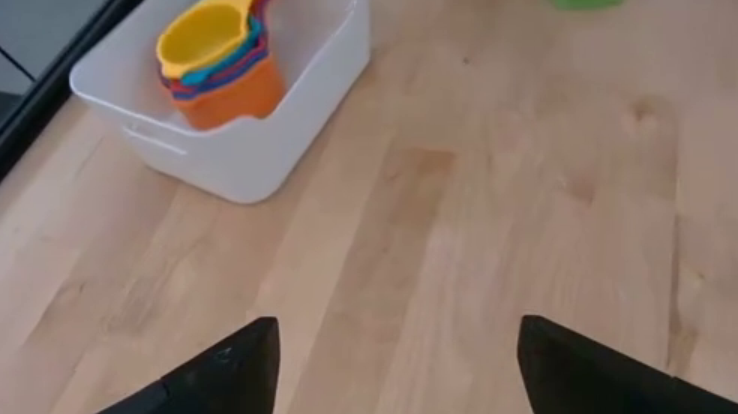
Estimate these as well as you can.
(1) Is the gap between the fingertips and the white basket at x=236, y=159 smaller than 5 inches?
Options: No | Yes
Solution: No
